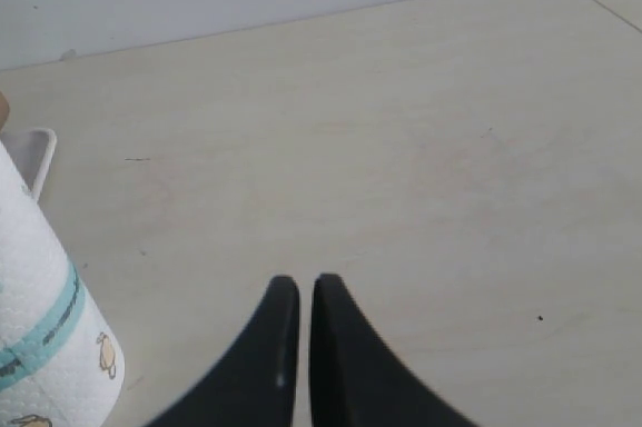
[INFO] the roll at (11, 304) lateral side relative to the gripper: Left
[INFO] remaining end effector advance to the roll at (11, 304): 9 cm
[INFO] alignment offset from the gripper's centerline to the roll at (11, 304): 12 cm left; 6 cm down
